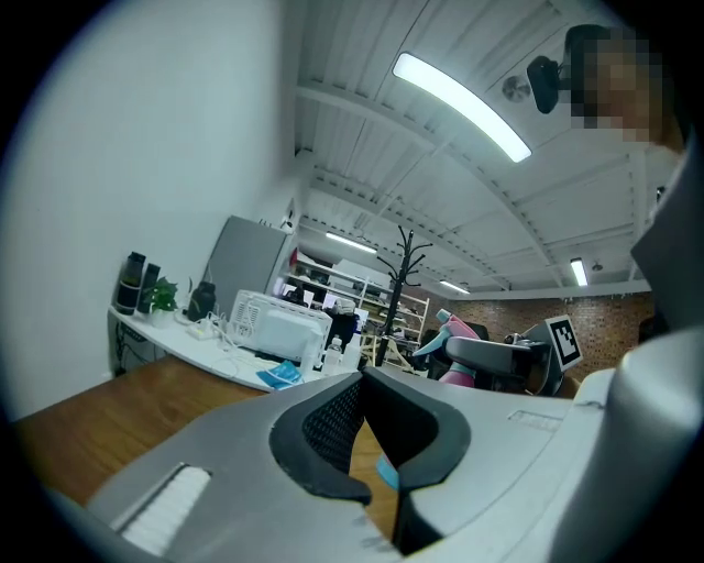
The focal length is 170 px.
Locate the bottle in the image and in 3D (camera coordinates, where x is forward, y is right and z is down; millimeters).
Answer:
[461,329], at (178, 129, 57)

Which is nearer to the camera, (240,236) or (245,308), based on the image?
(245,308)

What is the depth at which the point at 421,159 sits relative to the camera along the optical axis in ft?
5.029

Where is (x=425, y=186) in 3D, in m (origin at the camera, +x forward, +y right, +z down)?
(1.888, 0.910, -1.250)

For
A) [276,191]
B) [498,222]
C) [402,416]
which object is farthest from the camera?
[498,222]

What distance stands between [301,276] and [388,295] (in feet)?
6.749

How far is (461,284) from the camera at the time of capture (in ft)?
12.840

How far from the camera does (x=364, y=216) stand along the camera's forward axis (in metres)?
2.974

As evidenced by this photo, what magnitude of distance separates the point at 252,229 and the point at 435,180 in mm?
2055

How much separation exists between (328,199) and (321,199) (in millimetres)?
147

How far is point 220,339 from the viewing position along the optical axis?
0.583 metres

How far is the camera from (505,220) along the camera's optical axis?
1.789 meters

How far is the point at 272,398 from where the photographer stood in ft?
0.223

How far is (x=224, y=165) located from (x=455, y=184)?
2.266 metres

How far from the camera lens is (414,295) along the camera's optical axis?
155.47 inches

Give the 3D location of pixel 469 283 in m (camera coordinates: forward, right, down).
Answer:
(3.926, 3.043, 0.021)

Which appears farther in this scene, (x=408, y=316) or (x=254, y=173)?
(x=408, y=316)

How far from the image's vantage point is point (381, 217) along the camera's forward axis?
2598 mm
